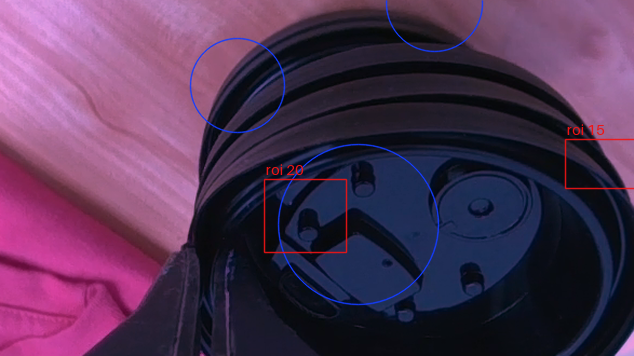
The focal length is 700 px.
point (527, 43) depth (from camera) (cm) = 21.6
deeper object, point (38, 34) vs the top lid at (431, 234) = point (38, 34)
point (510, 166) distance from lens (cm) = 12.6
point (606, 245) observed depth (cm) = 13.6
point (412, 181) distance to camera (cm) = 14.0
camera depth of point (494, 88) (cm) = 13.9
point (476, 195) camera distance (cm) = 14.1
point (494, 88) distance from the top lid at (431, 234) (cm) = 3.2
